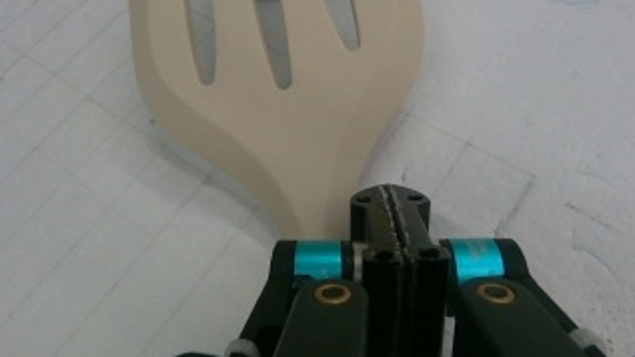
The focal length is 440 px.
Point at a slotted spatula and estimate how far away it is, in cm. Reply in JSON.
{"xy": [289, 137], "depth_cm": 10.1}
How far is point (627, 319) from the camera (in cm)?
9.8
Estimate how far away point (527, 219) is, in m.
0.111
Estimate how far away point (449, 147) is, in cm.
12.2
